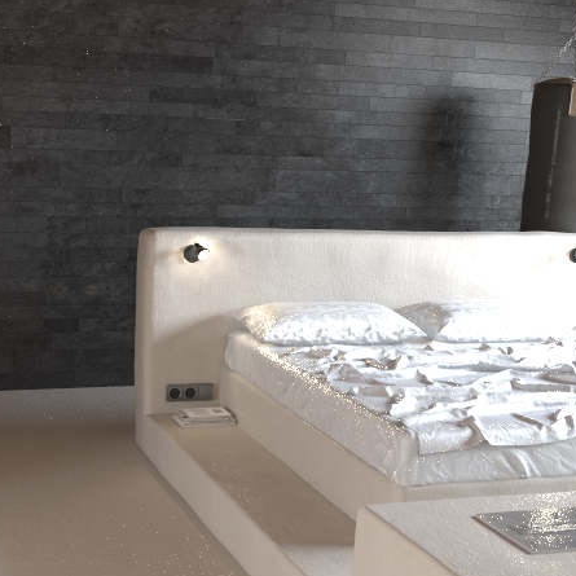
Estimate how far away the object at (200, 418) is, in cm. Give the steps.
Edges: (172, 418), (233, 415)
Actual size ≈ 29.8 cm
Size in the image = sqrt((233 - 172)^2 + (418 - 415)^2) = 61 px
Focal length ≈ 1150 px
Distance = focal length * actual size / size in the image = 1150 * 29.8 / 61 = 561.8 cm
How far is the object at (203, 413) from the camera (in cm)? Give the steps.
Edges: (179, 414), (231, 413)
Actual size ≈ 25.7 cm
Size in the image = sqrt((231 - 179)^2 + (414 - 413)^2) = 52 px
Distance = focal length * actual size / size in the image = 1150 * 25.7 / 52 = 568.4 cm
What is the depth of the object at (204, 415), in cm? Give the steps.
Edges: (174, 417), (233, 416)
Actual size ≈ 29.0 cm
Size in the image = sqrt((233 - 174)^2 + (417 - 416)^2) = 59 px
Distance = focal length * actual size / size in the image = 1150 * 29.0 / 59 = 565.3 cm
